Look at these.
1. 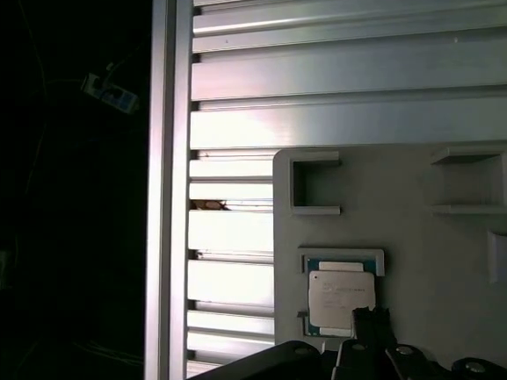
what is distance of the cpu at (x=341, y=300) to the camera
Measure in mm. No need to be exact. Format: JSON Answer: {"result_mm": 221}
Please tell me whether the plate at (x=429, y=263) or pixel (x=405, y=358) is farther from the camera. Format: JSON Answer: {"result": "plate at (x=429, y=263)"}
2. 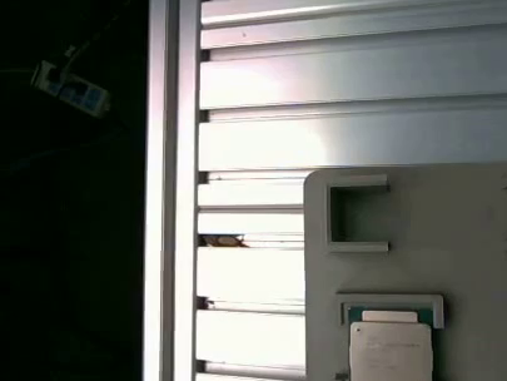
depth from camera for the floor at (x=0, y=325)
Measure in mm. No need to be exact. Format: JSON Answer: {"result_mm": 1428}
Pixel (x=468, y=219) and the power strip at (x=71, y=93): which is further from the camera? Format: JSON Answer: {"result": "power strip at (x=71, y=93)"}
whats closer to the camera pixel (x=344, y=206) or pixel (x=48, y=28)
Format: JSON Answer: {"result": "pixel (x=344, y=206)"}
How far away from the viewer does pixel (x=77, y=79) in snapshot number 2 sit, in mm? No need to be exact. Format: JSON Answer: {"result_mm": 1429}
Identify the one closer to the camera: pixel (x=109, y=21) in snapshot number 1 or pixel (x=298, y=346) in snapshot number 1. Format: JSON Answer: {"result": "pixel (x=298, y=346) in snapshot number 1"}
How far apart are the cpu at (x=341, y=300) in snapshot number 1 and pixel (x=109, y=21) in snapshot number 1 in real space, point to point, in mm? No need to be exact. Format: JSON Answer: {"result_mm": 1546}
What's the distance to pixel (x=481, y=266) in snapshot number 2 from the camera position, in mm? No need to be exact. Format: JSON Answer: {"result_mm": 253}
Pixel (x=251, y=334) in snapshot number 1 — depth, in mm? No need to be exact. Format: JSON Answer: {"result_mm": 254}
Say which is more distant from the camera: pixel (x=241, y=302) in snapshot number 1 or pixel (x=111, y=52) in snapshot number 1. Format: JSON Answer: {"result": "pixel (x=111, y=52) in snapshot number 1"}
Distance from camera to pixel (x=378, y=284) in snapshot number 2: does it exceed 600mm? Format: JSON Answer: {"result": false}
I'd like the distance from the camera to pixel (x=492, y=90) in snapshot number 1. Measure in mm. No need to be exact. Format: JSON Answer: {"result_mm": 215}
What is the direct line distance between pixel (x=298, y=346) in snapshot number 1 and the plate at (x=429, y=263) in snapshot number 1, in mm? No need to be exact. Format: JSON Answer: {"result_mm": 147}
